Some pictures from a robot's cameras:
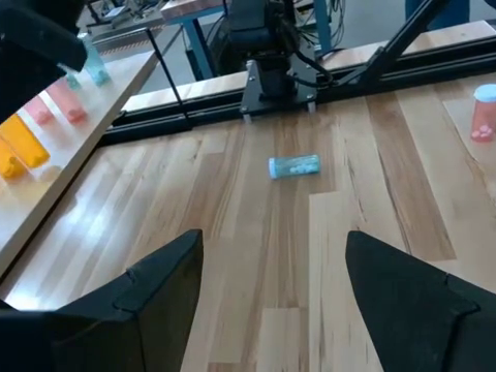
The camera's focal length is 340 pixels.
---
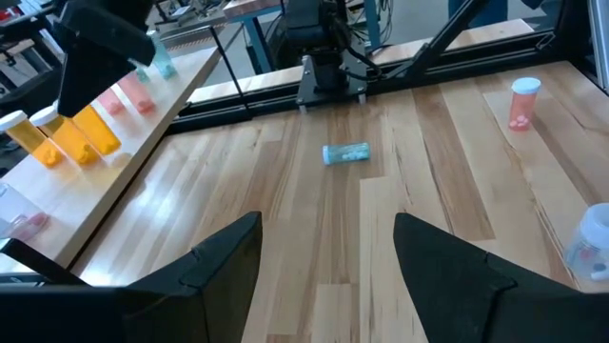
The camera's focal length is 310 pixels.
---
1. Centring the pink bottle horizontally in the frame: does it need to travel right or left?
left
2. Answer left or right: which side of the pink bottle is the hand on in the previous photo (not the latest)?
left
